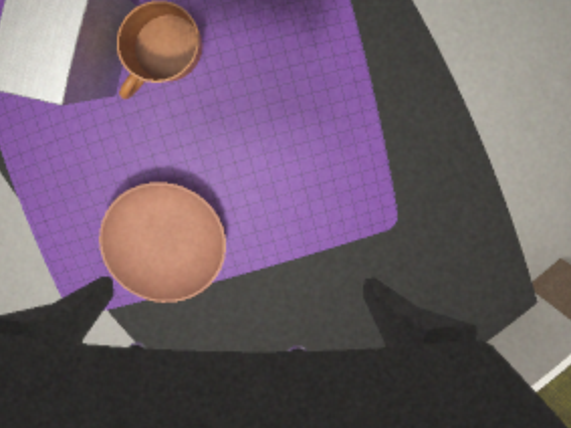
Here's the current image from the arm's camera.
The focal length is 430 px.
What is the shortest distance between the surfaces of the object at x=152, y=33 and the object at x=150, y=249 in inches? 4 inches
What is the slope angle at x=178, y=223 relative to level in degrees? 1°
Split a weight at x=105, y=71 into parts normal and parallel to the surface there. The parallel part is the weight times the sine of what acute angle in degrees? 90°
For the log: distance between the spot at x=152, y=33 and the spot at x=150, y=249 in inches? 10 inches
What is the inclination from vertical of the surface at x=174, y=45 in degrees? 90°
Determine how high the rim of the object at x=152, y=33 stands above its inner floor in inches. 3 inches
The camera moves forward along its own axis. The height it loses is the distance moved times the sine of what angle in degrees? 70°
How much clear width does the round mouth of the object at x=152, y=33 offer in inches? 3 inches
